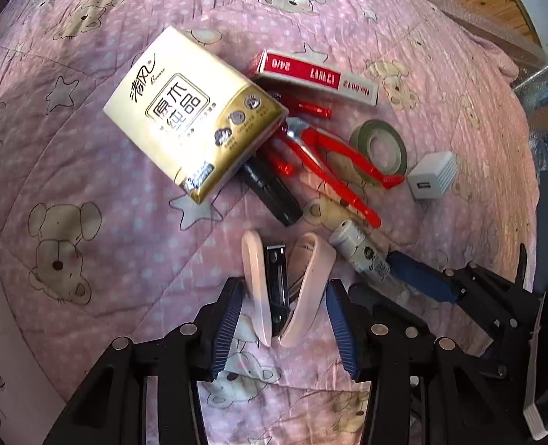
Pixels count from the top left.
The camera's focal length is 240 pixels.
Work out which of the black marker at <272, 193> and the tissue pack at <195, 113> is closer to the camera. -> the tissue pack
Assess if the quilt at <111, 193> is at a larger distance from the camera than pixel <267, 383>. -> no
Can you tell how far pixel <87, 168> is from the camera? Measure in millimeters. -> 96 millimeters
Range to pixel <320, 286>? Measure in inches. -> 4.4 inches
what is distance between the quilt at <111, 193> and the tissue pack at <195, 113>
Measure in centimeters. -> 6.3 centimeters
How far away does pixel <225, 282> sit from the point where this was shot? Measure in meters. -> 0.115 meters
